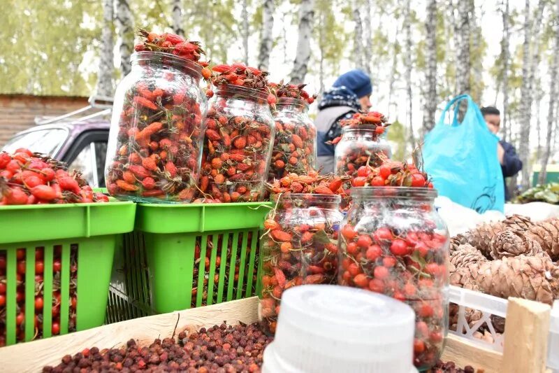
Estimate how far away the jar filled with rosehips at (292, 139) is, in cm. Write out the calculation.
Edges: (284, 97), (279, 179)
Real span: about 14.1 cm
Span in the image = sqrt((284 - 279)^2 + (179 - 97)^2) = 82 px
Focal length: about 390 px
Depth = focal length * real span / span in the image = 390 * 14.1 / 82 = 67.1 cm
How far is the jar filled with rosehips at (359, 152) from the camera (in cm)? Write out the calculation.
Edges: (335, 149), (391, 149)
Real span: about 11.0 cm
Span in the image = 391 - 335 = 56 px
Depth = focal length * real span / span in the image = 390 * 11.0 / 56 = 76.6 cm
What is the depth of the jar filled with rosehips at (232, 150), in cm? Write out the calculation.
Edges: (245, 87), (232, 202)
Real span: about 16.8 cm
Span in the image = sqrt((245 - 232)^2 + (202 - 87)^2) = 116 px
Depth = focal length * real span / span in the image = 390 * 16.8 / 116 = 56.5 cm
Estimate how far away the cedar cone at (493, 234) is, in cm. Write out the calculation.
Edges: (453, 239), (532, 225)
Real span: about 14.4 cm
Span in the image = sqrt((532 - 453)^2 + (239 - 225)^2) = 80 px
Depth = focal length * real span / span in the image = 390 * 14.4 / 80 = 70.2 cm
